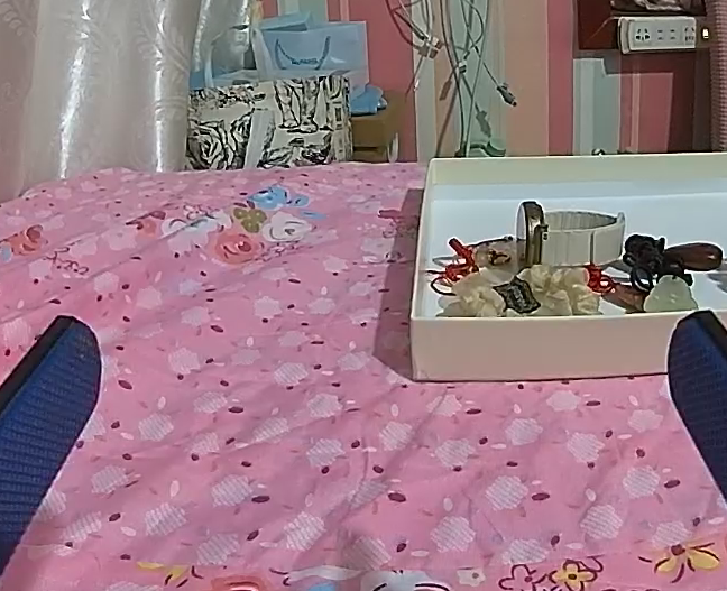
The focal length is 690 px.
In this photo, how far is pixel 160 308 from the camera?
37.6 cm

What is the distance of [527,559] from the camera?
219mm

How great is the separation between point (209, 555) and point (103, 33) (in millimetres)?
573

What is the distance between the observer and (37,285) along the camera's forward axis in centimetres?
39.5

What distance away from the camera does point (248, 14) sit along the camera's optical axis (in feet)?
3.79

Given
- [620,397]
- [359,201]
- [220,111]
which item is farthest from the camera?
[220,111]

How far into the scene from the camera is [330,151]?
85.6cm

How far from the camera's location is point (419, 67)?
1190mm

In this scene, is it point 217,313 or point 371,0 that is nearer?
point 217,313

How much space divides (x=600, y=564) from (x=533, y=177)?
0.35m

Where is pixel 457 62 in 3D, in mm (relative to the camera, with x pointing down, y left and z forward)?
(-412, -168, 1176)

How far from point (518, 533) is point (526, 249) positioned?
0.19 m

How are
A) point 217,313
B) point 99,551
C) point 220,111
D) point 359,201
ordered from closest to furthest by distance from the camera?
point 99,551 < point 217,313 < point 359,201 < point 220,111

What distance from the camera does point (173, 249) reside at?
1.433 feet

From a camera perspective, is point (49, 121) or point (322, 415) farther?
point (49, 121)

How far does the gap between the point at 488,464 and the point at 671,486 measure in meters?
0.07

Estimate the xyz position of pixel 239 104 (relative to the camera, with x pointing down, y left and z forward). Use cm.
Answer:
(-23.0, 15.3, 81.6)

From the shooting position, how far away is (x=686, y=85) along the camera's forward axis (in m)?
1.15

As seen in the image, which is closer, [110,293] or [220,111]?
[110,293]

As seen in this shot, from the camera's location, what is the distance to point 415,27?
1.16 metres

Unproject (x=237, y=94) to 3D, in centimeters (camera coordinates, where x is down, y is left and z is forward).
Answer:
(-24.3, 15.7, 81.7)

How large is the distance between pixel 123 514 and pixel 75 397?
0.16m

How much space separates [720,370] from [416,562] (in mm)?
155
